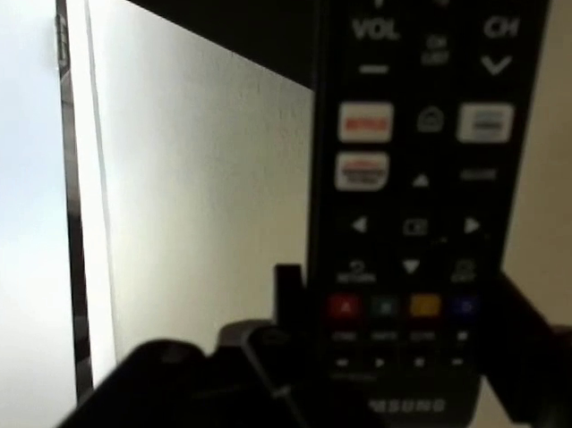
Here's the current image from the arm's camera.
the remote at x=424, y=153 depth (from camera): 13.8 cm
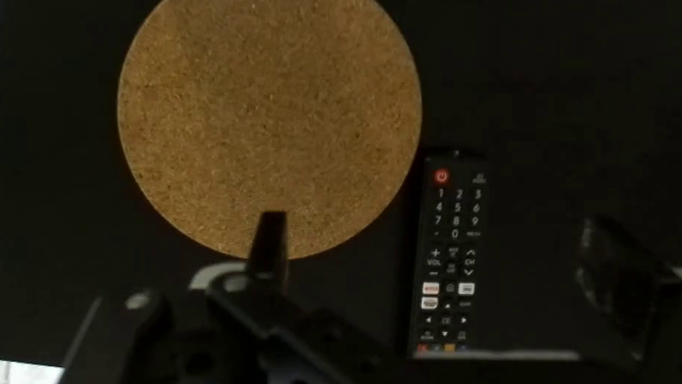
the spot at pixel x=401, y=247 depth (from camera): 36.0 cm
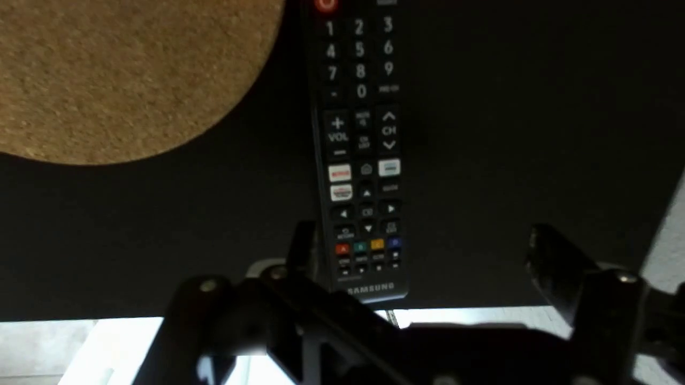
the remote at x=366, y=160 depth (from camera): 18.1 cm
